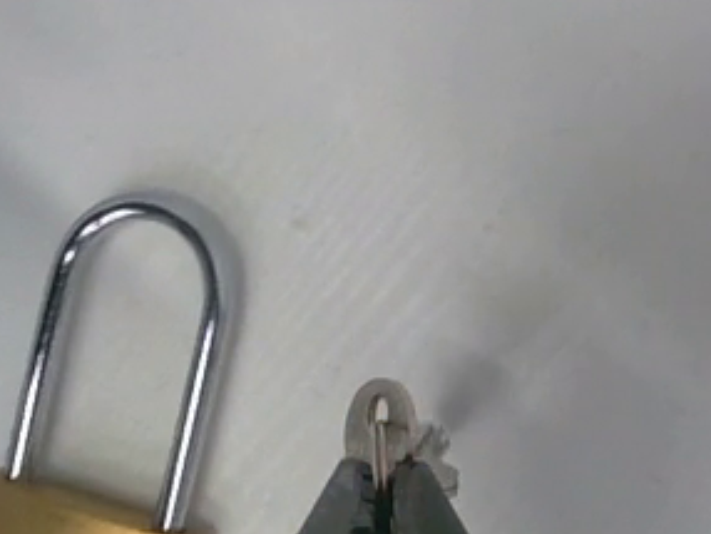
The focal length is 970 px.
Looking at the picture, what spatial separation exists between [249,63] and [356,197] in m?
0.039

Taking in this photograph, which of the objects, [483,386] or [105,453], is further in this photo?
[105,453]

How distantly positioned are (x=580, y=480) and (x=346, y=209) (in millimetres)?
74

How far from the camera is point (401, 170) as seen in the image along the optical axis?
0.673ft

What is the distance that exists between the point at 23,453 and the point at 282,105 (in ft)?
0.327

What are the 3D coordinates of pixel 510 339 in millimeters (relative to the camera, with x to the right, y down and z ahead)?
(31, 15, 194)

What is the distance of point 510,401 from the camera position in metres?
0.193

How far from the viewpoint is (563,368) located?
19.0cm

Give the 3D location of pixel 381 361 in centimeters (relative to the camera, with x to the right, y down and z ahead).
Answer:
(0.6, 2.0, 20.3)

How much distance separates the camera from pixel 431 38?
205 mm

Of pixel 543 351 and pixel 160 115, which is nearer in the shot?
pixel 543 351

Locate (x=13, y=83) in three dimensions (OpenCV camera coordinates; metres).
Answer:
(-0.081, -0.043, 0.239)

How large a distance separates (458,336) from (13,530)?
0.351ft

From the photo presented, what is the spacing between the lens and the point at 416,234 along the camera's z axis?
0.665ft

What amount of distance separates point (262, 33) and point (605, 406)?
0.357ft

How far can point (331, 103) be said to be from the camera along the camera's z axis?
21.1 cm

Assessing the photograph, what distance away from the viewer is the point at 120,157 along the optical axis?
22.8 centimetres

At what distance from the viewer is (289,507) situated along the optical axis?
207 millimetres

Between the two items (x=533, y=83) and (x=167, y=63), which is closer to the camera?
(x=533, y=83)

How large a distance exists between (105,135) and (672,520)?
0.494 feet

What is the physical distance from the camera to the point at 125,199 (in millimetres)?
224
